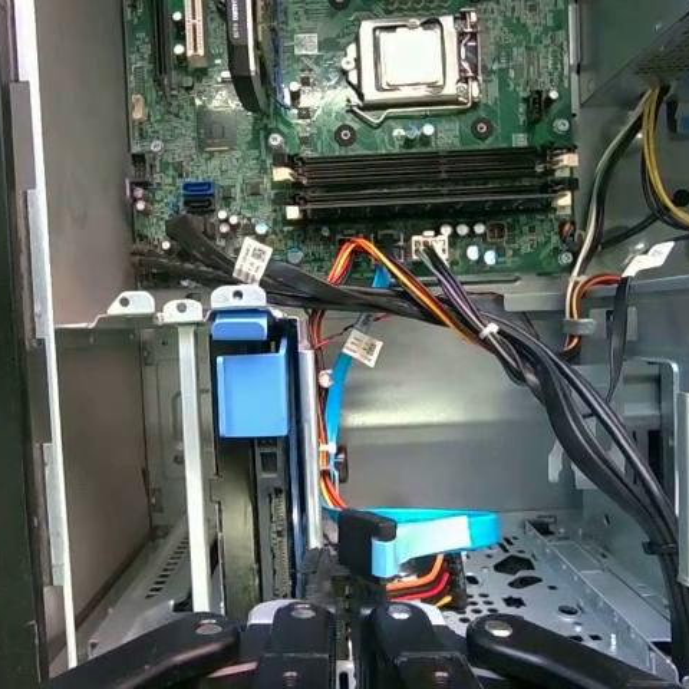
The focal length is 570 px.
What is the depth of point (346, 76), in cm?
31.3
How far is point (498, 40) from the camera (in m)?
0.311
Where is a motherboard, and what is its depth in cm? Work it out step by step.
Location: (310, 125)
Opposite edges: (131, 138), (573, 138)
Size in the image = 573 - 131 = 442 px
Actual size ~ 24.6 cm
Depth = focal length * actual size / size in the image = 570 * 24.6 / 442 = 31.7 cm
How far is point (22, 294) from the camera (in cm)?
16.8
